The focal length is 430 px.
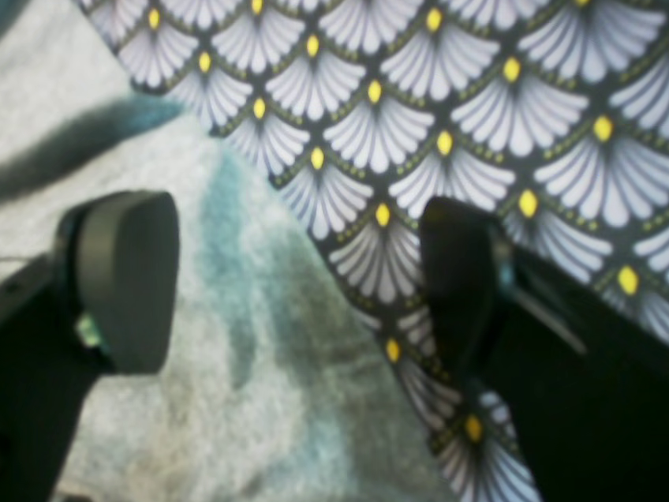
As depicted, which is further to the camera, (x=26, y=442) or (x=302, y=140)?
(x=302, y=140)

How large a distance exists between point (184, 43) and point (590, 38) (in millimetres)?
131

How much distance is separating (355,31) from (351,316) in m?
0.093

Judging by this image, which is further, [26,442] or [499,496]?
[499,496]

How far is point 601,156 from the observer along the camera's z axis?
4.78 inches

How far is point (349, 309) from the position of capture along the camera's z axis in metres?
0.131

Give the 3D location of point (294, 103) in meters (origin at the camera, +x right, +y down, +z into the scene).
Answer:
(-0.014, -0.049, 0.145)

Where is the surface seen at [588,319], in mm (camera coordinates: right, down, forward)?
(36, 10, 65)

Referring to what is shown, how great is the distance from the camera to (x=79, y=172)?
15.5 centimetres

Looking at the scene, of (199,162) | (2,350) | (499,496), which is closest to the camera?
(2,350)

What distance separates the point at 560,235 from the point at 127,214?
108mm

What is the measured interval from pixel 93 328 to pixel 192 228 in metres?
0.075

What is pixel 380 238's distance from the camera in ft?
0.433

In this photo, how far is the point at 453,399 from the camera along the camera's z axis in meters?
0.122

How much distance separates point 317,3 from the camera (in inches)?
5.86

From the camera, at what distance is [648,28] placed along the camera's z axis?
12.3 cm

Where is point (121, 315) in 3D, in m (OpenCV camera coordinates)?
(-0.037, 0.011, 0.072)

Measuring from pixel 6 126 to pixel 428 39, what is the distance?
16.6 cm

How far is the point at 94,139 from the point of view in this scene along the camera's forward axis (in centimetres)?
15.6

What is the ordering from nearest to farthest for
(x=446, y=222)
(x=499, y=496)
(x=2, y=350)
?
(x=2, y=350) → (x=446, y=222) → (x=499, y=496)

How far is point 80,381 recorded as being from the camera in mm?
74

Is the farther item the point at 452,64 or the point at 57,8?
the point at 57,8
